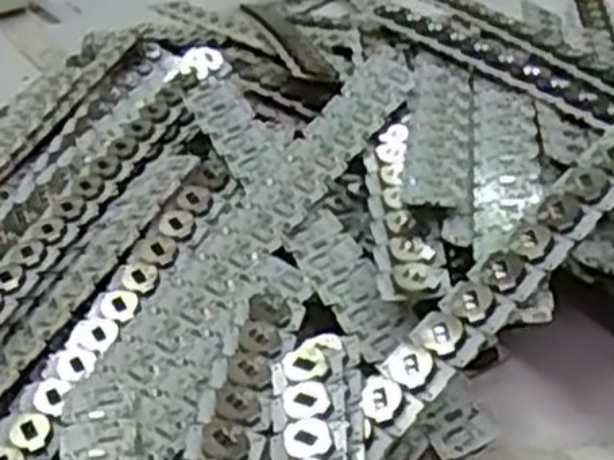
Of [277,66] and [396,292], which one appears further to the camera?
[277,66]

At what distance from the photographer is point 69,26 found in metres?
0.866

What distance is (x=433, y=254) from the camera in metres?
0.438

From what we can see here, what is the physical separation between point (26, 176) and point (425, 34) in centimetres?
24.1

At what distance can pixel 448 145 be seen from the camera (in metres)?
0.491

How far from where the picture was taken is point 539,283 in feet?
1.315

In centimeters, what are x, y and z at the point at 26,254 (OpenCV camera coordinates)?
(-13.6, 1.2, 48.0)

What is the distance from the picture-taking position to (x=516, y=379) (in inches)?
18.02

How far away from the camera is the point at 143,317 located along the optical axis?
43.8cm

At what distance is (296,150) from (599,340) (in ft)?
0.550

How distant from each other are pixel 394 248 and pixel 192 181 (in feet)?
0.376

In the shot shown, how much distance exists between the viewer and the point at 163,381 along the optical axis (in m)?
0.416

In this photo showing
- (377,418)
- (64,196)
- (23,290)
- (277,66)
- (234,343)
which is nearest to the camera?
(377,418)

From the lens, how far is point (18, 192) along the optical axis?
53.4 cm

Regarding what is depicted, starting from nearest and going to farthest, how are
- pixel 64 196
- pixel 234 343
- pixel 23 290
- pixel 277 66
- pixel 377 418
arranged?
1. pixel 377 418
2. pixel 234 343
3. pixel 23 290
4. pixel 64 196
5. pixel 277 66

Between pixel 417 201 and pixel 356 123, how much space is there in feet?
0.237

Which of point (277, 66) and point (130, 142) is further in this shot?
point (277, 66)

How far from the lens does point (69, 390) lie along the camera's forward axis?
16.38 inches

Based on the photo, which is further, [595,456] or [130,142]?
[130,142]

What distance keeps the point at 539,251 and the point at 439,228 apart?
5.3cm

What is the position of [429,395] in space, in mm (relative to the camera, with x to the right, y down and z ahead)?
(46, 63, 384)

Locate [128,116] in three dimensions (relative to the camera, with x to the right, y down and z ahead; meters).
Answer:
(-0.102, -0.065, 0.572)

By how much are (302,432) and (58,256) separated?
17.3 cm
